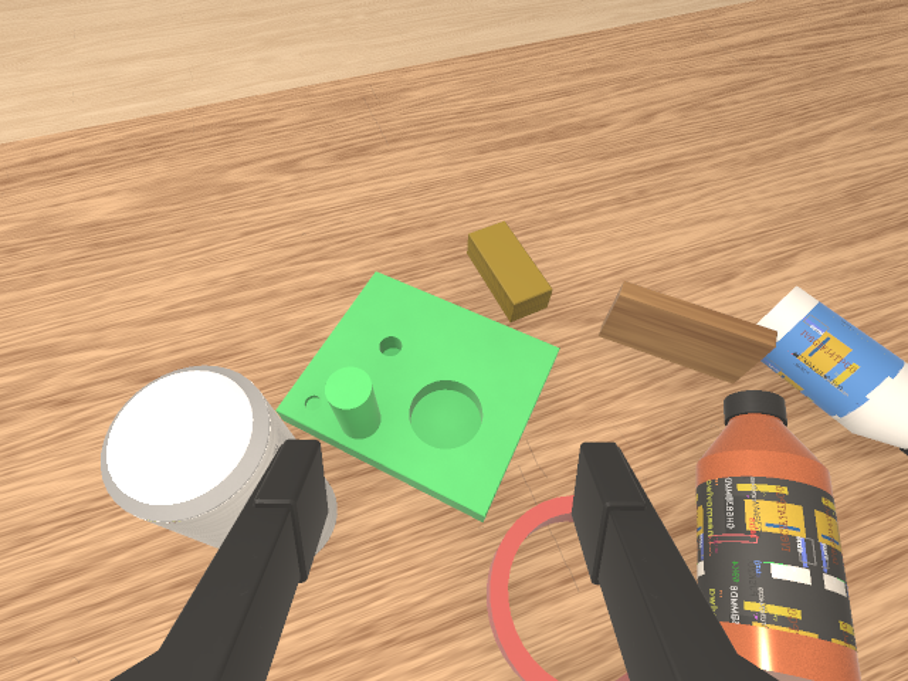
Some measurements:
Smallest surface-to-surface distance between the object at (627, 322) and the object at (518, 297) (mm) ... 38 millimetres
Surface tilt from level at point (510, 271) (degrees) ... 0°
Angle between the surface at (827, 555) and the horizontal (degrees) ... 23°
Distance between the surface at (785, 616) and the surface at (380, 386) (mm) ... 219 millimetres
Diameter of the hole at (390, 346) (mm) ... 14 millimetres
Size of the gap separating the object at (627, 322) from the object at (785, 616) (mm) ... 27 millimetres
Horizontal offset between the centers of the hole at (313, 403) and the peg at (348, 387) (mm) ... 30 millimetres
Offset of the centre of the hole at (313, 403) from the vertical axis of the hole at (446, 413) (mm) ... 78 millimetres
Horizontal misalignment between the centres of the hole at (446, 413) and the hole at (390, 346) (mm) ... 56 millimetres
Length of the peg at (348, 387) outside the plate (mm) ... 44 millimetres
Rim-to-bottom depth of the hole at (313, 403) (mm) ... 3 millimetres
